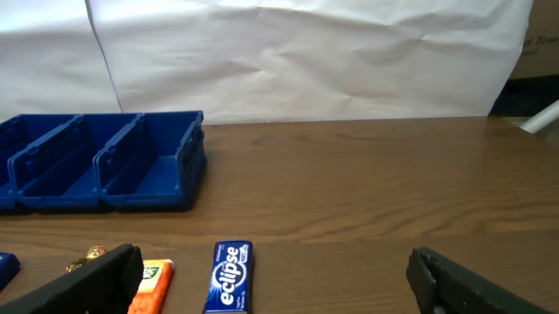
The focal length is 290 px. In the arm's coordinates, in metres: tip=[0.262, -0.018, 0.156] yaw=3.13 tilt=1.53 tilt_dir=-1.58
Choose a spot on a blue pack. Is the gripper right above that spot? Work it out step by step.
Blue pack: at (230, 293)
Where the gripper would land: below the image
Gap right in the image: about -0.047 m
Gap up in the image: about 0.082 m
Image right, in the arm's axes = (cos(yaw), sin(yaw)) = (cos(3.13), sin(3.13)) = (-1.000, 0.012)
Image up, in the arm's axes = (-sin(yaw), cos(yaw)) = (-0.012, -1.000)
Move = gap right * image right + gap up * image up = -0.047 * (-1.000, 0.012) + 0.082 * (-0.012, -1.000) = (0.046, -0.083) m
Goal = tip + move = (0.262, -0.018) + (0.046, -0.083) = (0.308, -0.101) m
Distance to move = sqrt(0.046^2 + (-0.083)^2) = 0.095 m
Lined up (within 0.02 m)? 0.095 >= 0.02, so no
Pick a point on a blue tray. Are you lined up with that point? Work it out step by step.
Blue tray: at (150, 161)
Where the gripper would land: below the image
Gap right in the image: about -0.219 m
Gap up in the image: about 0.322 m
Image right, in the arm's axes = (cos(yaw), sin(yaw)) = (cos(3.13), sin(3.13)) = (-1.000, 0.012)
Image up, in the arm's axes = (-sin(yaw), cos(yaw)) = (-0.012, -1.000)
Move = gap right * image right + gap up * image up = -0.219 * (-1.000, 0.012) + 0.322 * (-0.012, -1.000) = (0.215, -0.325) m
Goal = tip + move = (0.262, -0.018) + (0.215, -0.325) = (0.477, -0.343) m
Distance to move = sqrt(0.215^2 + (-0.325)^2) = 0.390 m
Lined up (within 0.02 m)? 0.390 >= 0.02, so no
